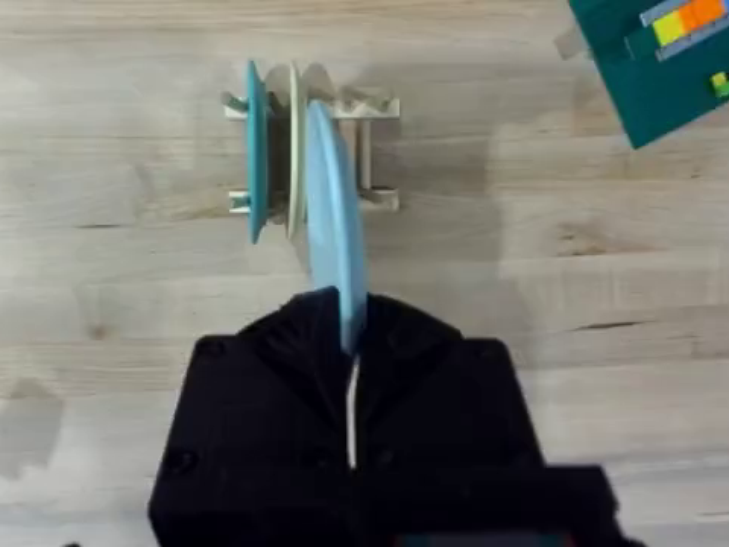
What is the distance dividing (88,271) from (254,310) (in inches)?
5.19

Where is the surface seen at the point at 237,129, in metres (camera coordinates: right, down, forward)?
(-0.095, -0.107, 0.410)

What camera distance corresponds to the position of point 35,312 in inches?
16.91

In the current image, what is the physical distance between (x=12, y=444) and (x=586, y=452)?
473 millimetres

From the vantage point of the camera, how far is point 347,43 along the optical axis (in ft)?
1.319

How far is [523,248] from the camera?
435 millimetres

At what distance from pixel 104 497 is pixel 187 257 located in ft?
0.717

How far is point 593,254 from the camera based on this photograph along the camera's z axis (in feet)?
1.436

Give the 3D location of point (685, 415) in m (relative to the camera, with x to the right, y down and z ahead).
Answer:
(0.262, 0.116, 0.465)

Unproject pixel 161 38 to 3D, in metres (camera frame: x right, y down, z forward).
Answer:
(-0.147, -0.171, 0.396)

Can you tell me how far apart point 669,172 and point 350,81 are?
0.251 metres

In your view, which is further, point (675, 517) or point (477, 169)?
point (675, 517)

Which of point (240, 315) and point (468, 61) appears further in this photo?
point (240, 315)

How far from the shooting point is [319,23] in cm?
39.9

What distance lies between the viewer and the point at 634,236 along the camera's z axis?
436 millimetres

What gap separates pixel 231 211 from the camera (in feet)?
1.380

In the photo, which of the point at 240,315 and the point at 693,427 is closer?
the point at 240,315

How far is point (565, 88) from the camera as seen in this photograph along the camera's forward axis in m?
0.414

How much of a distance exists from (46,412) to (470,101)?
1.364 feet

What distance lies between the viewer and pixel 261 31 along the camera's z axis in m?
0.398

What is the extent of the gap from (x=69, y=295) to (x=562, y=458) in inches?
16.53
